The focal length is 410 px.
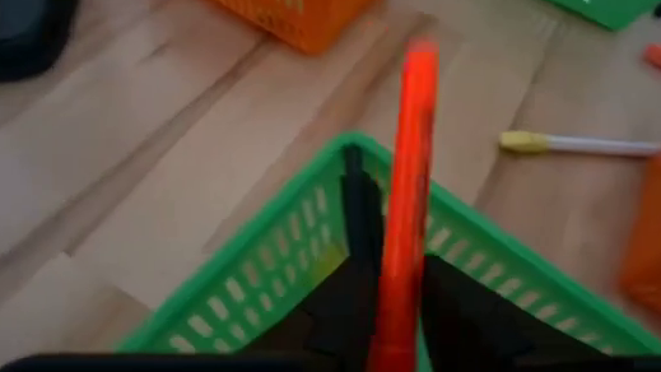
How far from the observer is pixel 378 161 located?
0.138m

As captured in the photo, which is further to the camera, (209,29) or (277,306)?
(209,29)

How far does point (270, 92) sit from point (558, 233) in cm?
16.5

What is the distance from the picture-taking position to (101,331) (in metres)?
0.158

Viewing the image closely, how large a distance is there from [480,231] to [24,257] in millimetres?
173

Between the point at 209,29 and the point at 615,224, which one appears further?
the point at 209,29

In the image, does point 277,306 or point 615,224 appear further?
point 615,224

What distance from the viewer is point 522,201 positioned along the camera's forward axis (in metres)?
0.205

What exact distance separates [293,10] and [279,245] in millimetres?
129

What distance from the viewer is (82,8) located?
0.236 meters

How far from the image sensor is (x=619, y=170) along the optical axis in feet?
0.730

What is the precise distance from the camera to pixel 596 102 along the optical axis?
9.70 inches

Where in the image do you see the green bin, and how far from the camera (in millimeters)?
(269, 270), 143 millimeters

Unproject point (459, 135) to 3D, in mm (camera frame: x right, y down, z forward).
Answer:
(70, -27, 222)

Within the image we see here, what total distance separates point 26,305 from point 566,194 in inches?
9.76

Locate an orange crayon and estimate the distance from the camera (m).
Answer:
(399, 213), 0.091 m

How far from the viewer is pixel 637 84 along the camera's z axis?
10.22 inches

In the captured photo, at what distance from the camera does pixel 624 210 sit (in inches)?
8.24

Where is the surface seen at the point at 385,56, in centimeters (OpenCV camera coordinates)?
(3.3, -7.6, 24.4)

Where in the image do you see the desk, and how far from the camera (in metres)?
(117, 149), 0.196 metres
